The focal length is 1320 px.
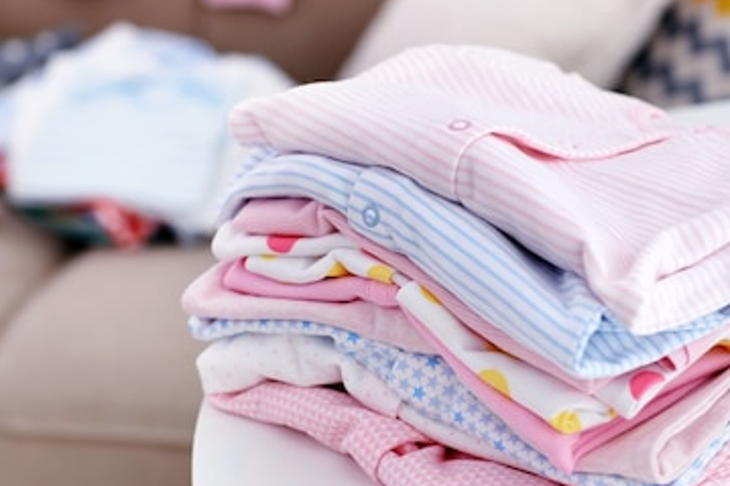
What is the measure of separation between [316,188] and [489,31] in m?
0.70

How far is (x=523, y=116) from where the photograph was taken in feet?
2.53

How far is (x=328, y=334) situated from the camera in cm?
77

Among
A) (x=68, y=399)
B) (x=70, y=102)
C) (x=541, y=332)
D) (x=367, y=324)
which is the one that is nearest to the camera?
(x=541, y=332)

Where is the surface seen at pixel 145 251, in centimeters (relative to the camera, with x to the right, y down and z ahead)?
(-25, 1, 150)

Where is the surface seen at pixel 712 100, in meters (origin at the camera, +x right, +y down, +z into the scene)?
(0.37, -0.15, 1.40)

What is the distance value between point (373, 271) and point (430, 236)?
0.18 feet

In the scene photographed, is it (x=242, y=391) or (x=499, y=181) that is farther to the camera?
(x=242, y=391)

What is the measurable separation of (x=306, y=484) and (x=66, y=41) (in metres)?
1.18

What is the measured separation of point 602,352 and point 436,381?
0.13 metres

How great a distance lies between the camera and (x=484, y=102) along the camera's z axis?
2.67 ft

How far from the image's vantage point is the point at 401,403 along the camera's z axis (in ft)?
2.45

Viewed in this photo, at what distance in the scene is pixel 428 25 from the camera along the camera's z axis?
57.6 inches

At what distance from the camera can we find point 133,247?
4.94ft

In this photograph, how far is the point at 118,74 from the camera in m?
1.56

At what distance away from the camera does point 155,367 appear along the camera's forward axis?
4.19 ft

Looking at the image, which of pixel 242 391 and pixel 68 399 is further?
pixel 68 399

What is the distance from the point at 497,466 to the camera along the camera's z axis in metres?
0.72

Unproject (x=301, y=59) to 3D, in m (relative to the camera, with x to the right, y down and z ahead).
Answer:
(-0.09, -0.25, 1.81)

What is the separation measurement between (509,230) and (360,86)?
155 millimetres

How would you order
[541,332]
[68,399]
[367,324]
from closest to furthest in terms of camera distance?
[541,332], [367,324], [68,399]

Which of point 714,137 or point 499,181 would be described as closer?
point 499,181

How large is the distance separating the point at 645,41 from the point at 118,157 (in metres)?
0.61
